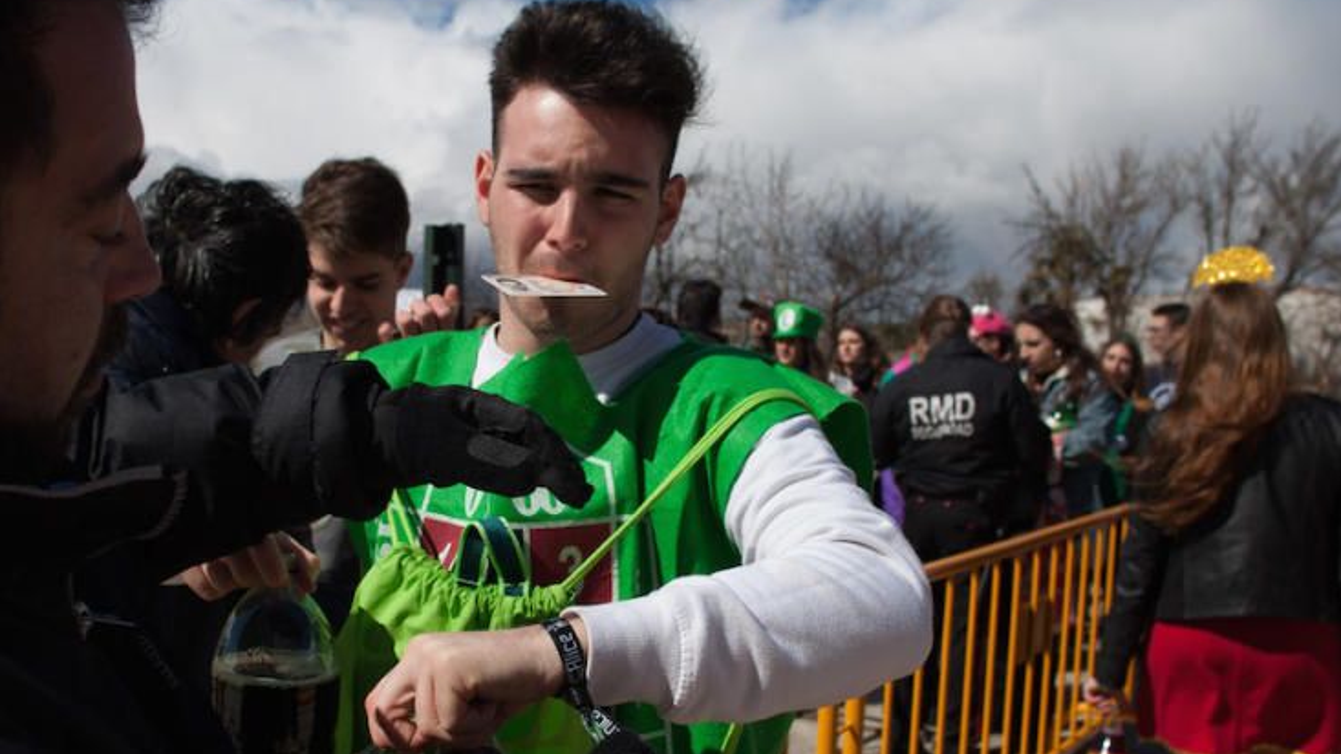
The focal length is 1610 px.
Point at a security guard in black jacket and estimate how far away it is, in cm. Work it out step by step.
Pixel: (957, 462)
Endpoints: (954, 747), (961, 301)
Span in the image = sqrt((961 - 954)^2 + (747 - 301)^2) = 446 px
Physical span ≈ 137.5 cm
Depth = focal length * physical span / span in the image = 1610 * 137.5 / 446 = 496.4 cm
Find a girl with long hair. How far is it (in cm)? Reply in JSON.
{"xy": [1244, 613], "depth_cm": 321.9}
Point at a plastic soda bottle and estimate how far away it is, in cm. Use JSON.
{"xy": [280, 732], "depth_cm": 150.5}
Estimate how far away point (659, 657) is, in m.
1.47
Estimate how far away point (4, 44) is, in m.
1.18
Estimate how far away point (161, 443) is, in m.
1.50
